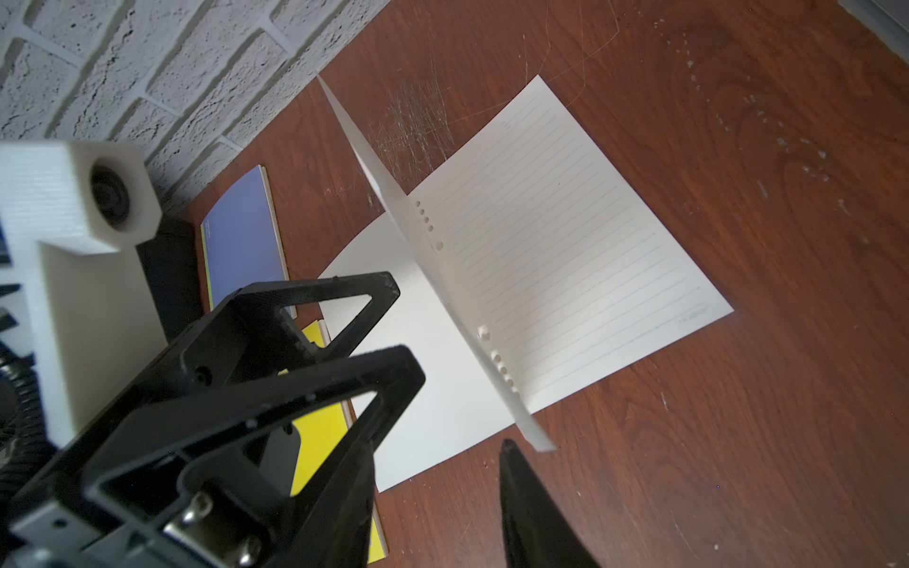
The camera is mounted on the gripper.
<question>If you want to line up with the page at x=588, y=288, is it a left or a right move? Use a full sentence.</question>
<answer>Compared with the jaws, the page at x=588, y=288 is off to the right.</answer>
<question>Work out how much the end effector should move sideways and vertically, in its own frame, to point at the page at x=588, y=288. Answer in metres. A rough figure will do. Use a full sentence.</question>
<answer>It's 0.10 m right and 0.02 m down in the gripper's frame.</answer>
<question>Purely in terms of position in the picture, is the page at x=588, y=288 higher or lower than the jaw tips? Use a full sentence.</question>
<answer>The page at x=588, y=288 is higher in the picture.</answer>
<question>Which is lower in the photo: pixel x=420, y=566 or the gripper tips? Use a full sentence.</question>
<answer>Pixel x=420, y=566 is lower in the photo.</answer>
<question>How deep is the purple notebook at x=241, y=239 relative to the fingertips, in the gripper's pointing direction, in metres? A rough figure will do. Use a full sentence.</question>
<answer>The fingertips would draw level with the purple notebook at x=241, y=239 after a forward move of 0.33 m.</answer>
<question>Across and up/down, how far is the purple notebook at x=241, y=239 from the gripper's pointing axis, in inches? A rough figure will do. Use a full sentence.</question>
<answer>It's 11 in left and 2 in down in the gripper's frame.</answer>
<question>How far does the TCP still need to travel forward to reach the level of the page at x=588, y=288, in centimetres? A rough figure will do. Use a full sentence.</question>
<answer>Depth-wise, along the approach, the page at x=588, y=288 lies in front of the fingers by 14 cm.</answer>
